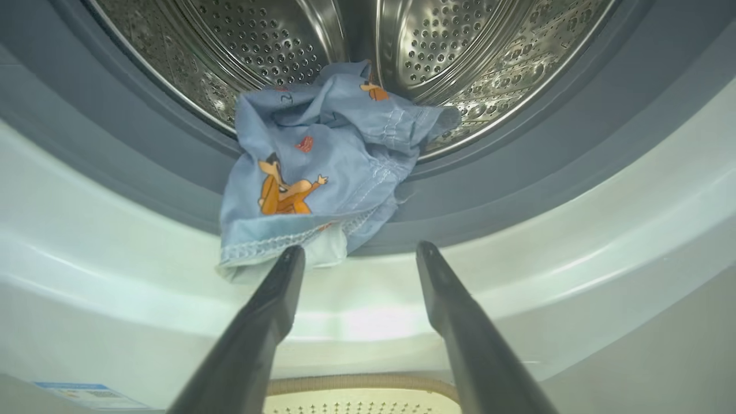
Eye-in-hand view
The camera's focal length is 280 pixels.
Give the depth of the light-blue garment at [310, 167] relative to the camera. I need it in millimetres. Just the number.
152

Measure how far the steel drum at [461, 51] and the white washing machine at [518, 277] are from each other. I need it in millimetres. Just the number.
349

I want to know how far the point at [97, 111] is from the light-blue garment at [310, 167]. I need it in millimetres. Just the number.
93

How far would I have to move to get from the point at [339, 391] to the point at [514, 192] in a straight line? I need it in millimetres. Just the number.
222

